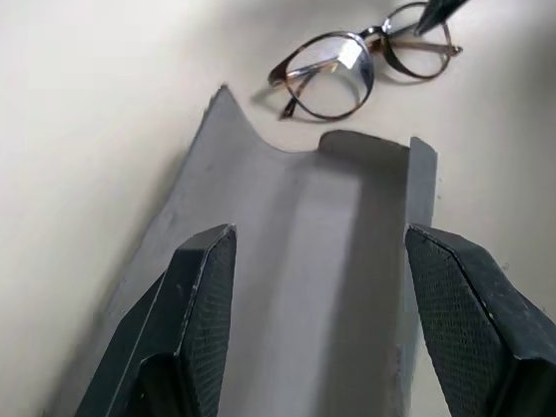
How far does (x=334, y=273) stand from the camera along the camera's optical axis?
182mm

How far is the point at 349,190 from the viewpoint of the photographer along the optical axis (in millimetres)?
204

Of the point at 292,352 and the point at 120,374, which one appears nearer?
the point at 120,374

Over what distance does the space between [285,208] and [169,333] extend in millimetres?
141

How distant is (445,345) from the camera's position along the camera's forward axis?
7.9 centimetres

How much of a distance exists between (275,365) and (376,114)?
151 millimetres

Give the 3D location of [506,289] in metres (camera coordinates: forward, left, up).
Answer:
(0.067, -0.040, -0.014)

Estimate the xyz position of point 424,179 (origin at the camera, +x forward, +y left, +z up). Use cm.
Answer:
(18.6, -7.0, 1.4)

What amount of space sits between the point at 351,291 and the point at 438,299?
0.316 ft

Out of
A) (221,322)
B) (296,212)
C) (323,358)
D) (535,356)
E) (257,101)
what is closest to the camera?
(535,356)

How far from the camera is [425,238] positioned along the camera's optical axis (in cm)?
9.1

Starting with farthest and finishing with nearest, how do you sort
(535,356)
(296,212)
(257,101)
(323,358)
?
(257,101) > (296,212) > (323,358) > (535,356)

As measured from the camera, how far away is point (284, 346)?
166 mm

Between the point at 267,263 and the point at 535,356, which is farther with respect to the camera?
the point at 267,263

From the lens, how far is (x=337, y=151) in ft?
0.700

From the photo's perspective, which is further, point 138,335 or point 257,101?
point 257,101

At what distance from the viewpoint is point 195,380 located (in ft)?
0.215

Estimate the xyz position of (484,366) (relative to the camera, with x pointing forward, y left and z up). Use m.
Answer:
(0.063, -0.034, -0.026)

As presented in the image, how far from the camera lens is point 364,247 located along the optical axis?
187 millimetres

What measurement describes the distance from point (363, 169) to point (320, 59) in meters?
0.089

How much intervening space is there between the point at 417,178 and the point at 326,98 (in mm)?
84

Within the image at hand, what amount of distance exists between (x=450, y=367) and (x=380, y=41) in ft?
0.768

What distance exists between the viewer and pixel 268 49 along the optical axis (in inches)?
10.30
